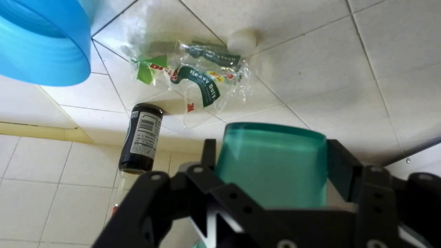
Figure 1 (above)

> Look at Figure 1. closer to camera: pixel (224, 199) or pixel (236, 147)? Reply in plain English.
Depth-wise, of pixel (224, 199) and pixel (236, 147), the nearer is pixel (224, 199).
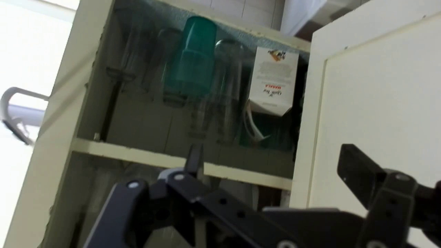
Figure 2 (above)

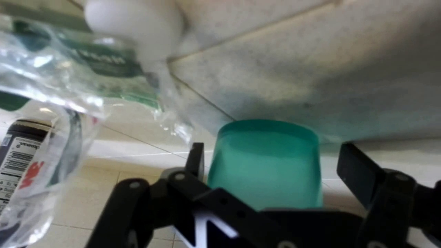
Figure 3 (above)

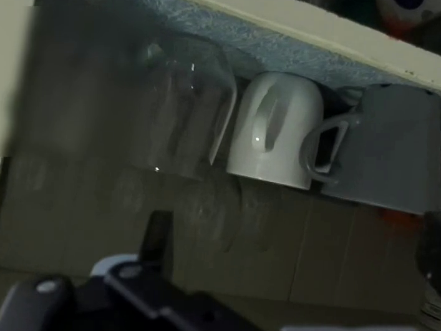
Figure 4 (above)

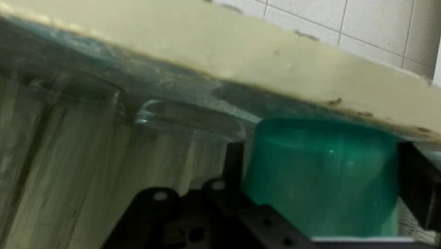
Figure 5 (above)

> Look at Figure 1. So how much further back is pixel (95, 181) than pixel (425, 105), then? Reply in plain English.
Pixel (95, 181) sits deeper in the scene than pixel (425, 105), by 20.9 cm.
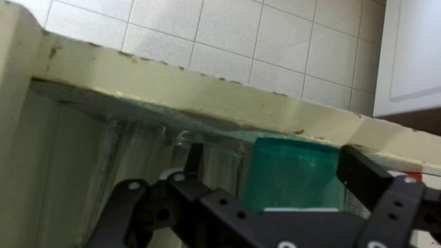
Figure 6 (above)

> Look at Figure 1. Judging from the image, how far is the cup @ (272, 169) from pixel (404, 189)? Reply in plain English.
A straight line from the cup @ (272, 169) to pixel (404, 189) would be 5.9 cm long.
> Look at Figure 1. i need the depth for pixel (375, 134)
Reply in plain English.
Pixel (375, 134) sits 41.1 cm from the camera.
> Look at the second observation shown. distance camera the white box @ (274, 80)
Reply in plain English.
The image puts the white box @ (274, 80) at a depth of 55.0 cm.
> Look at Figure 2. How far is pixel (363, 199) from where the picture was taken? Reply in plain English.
In camera coordinates, pixel (363, 199) has a depth of 13.2 cm.
